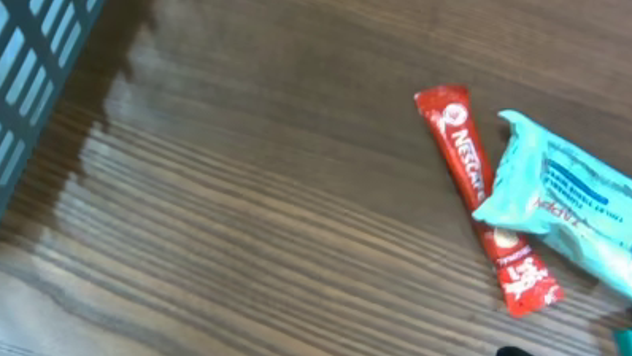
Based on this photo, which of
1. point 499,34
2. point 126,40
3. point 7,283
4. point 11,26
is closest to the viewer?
point 11,26

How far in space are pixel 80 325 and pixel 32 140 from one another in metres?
0.114

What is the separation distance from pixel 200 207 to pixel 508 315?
20.6 centimetres

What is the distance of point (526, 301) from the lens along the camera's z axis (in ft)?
1.100

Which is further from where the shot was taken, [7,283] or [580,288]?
[580,288]

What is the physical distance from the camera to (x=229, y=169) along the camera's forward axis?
1.063ft

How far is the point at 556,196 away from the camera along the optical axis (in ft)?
1.059

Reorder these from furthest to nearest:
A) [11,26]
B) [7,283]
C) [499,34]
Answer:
[499,34] → [7,283] → [11,26]

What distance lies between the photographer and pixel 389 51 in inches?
14.13

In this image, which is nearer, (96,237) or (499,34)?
(96,237)

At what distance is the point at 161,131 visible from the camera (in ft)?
1.050

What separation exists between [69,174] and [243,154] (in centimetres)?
11.0

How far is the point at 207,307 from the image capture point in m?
0.307

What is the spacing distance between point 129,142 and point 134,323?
0.112 metres

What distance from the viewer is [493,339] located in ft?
1.104

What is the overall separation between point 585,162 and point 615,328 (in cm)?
10.9

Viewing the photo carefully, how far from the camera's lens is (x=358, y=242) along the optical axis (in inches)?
13.04

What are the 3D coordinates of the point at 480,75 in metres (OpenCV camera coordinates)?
(0.109, -0.069, 0.368)

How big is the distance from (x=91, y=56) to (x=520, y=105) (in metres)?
0.286

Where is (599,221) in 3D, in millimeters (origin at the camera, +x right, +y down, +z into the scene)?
(166, 26, 328)

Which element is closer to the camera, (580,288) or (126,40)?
(126,40)

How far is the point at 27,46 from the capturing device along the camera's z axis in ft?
0.745

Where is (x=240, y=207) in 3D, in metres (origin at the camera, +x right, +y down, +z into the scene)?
(-0.048, 0.019, 0.321)
